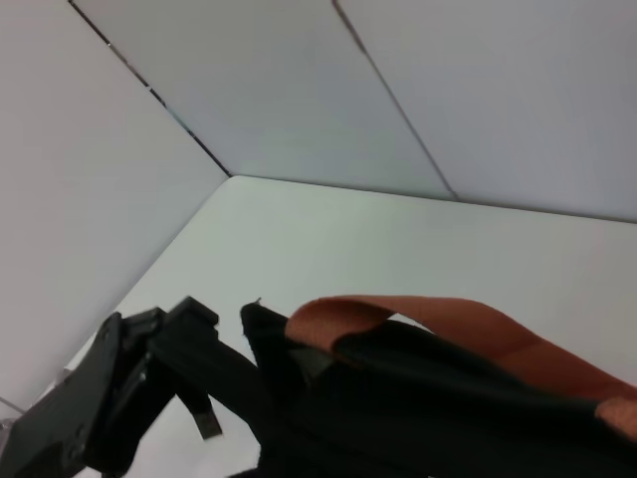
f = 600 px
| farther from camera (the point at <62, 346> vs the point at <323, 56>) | point at <62, 346> |
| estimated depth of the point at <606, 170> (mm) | 410 |
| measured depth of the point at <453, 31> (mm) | 390 |
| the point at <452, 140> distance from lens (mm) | 485 |
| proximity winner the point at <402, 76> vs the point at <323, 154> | point at <402, 76> |
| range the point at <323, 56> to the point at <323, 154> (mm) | 154 |
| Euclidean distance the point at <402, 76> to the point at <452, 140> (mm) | 69 |
